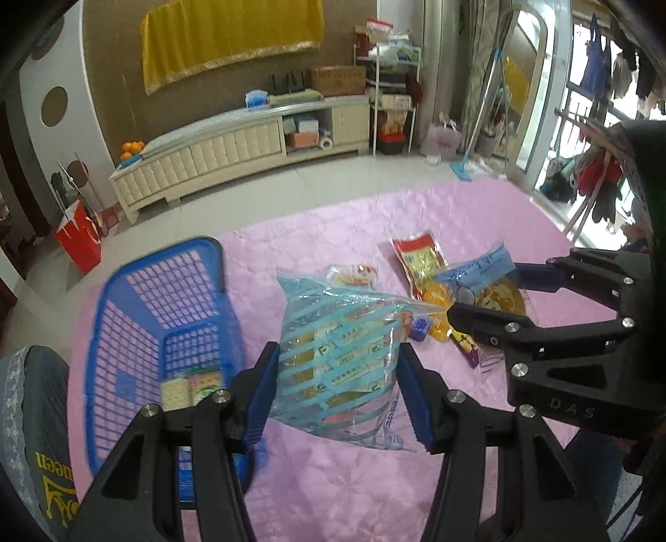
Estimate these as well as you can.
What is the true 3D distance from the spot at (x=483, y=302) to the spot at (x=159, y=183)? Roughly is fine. The spot at (x=483, y=302) and the spot at (x=159, y=183) sit about 6ft from each other.
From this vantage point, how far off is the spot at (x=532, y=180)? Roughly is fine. The range from the camera to the spot at (x=532, y=180) is 5ft.
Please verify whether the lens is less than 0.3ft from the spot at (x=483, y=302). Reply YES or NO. NO.
